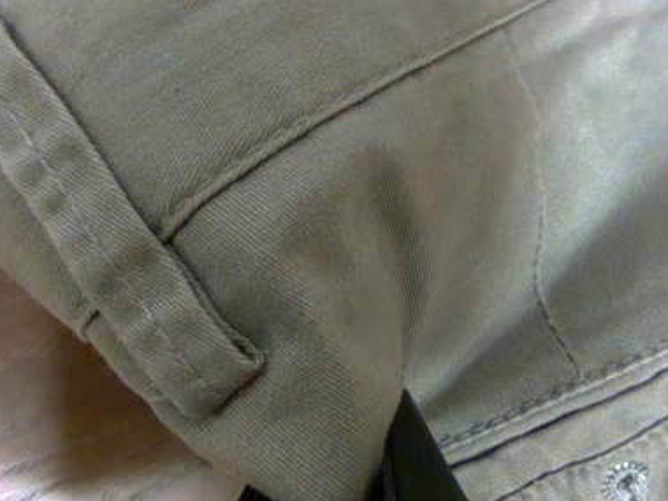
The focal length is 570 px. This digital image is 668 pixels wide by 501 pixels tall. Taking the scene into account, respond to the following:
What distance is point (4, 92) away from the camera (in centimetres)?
9.3

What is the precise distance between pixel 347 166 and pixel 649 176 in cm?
8.3

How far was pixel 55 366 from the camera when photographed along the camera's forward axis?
10.2 cm

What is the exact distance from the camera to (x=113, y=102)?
9.7 centimetres

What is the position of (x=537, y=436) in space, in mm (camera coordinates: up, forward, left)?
(-43, 131, -47)

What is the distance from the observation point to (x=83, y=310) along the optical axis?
0.308ft

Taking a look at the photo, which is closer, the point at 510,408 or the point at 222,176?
the point at 222,176

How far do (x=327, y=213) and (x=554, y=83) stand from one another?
2.79 inches

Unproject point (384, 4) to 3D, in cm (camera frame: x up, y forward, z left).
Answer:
(5.1, 11.5, -1.0)

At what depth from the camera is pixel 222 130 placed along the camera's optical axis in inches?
3.94

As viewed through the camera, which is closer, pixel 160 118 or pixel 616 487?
pixel 160 118

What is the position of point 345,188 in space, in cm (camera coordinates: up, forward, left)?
(1.1, 10.4, -0.2)

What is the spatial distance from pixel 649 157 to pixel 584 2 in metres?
0.041

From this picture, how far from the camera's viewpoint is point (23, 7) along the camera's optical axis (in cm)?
9.5

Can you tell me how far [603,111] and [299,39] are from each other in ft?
0.257

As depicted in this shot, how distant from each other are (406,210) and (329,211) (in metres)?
0.020

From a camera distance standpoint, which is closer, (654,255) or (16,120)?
(16,120)

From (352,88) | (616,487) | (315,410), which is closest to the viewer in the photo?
(315,410)

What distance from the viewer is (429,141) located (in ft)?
0.385

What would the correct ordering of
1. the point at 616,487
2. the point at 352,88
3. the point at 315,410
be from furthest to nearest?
the point at 616,487, the point at 352,88, the point at 315,410

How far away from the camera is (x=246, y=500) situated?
65 mm

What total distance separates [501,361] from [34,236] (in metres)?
0.098

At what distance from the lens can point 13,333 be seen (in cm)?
10.0
